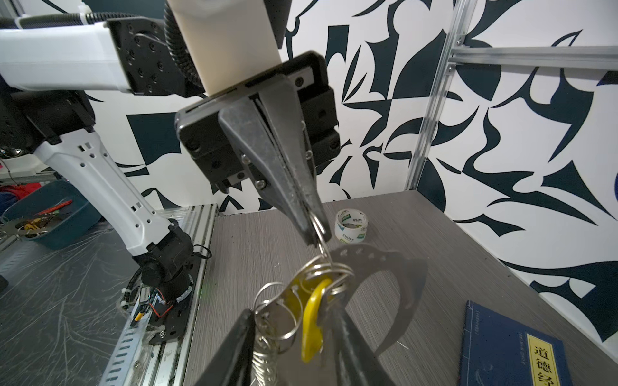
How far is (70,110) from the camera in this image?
0.30 metres

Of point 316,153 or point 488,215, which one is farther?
point 488,215

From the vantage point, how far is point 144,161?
64.3 cm

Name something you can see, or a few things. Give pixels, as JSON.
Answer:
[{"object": "silver wire keyring", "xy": [266, 363]}]

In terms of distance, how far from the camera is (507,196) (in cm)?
52.8

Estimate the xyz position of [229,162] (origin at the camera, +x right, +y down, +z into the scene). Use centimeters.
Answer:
(-4.5, -2.1, 14.8)

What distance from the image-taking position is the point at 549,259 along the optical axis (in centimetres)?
46.2

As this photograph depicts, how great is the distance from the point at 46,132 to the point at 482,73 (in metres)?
0.88

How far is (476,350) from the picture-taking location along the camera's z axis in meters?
0.36

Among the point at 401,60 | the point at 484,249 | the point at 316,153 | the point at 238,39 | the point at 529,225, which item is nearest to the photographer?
the point at 238,39

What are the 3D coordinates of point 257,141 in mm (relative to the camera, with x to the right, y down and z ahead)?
(-18, -25, 106)

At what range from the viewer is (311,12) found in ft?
1.74

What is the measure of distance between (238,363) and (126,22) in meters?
0.27

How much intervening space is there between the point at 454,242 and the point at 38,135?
84.4cm

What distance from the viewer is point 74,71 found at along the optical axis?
0.23 m

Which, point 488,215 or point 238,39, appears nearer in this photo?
point 238,39

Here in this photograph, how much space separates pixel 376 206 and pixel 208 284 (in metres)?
0.54

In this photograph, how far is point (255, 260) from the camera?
0.54 meters
